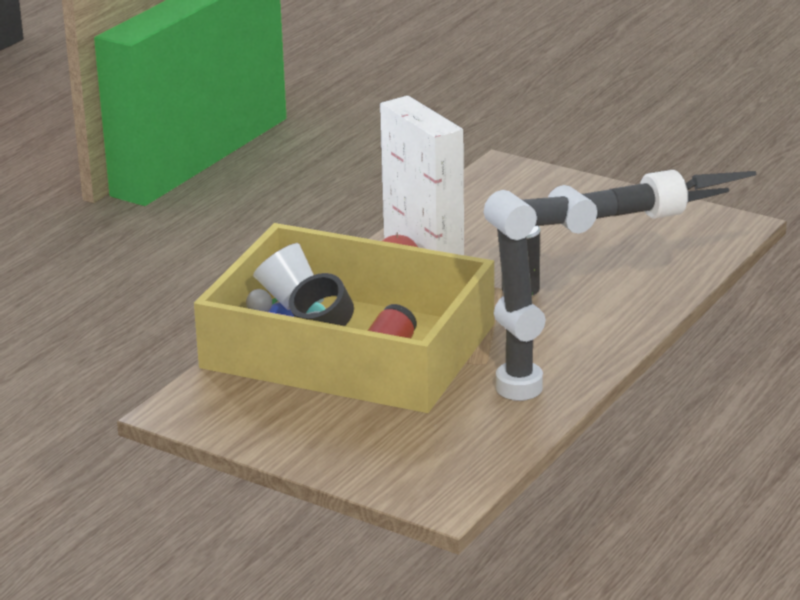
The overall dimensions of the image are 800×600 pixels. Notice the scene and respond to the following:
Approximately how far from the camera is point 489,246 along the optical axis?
3.804 m

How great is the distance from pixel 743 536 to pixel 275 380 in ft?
4.287

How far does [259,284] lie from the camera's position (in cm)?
358.8

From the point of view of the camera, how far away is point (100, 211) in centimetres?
564.8

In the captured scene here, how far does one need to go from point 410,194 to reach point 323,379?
469mm

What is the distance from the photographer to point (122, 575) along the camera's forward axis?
4223mm

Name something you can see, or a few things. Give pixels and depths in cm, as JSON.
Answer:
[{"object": "cup", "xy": [283, 272], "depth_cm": 344.5}]

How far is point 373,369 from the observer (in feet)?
10.882

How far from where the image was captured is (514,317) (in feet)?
10.742

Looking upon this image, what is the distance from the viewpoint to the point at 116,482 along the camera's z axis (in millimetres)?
4514

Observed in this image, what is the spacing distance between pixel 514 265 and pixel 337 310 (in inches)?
11.77

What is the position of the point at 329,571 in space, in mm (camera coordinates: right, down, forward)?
(-140, 538, 4219)

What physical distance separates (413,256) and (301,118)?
2.664 metres

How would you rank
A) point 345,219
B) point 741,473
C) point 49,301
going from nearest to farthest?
point 741,473 → point 49,301 → point 345,219

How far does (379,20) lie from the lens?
22.333 feet

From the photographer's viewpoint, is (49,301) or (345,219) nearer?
(49,301)

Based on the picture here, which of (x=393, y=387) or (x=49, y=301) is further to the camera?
(x=49, y=301)

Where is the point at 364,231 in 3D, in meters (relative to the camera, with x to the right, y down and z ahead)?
(-0.092, -0.177, 5.512)
